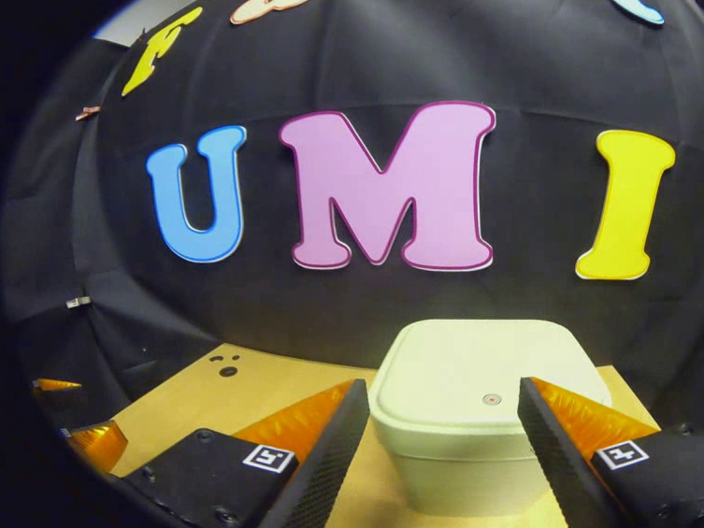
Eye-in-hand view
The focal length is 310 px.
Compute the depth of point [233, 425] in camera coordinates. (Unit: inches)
Estimated at 20.5 in.
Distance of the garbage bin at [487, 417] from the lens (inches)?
Approximately 6.7 in.
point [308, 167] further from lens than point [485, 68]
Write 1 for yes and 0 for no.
1
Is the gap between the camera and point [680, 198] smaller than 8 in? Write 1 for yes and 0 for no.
0
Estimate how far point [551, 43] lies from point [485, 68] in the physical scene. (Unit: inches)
Roughly 5.0 in in a straight line.
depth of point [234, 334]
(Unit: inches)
Roughly 31.3 in from the viewpoint.
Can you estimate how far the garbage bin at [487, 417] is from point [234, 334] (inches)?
Roughly 30.1 in in a straight line.
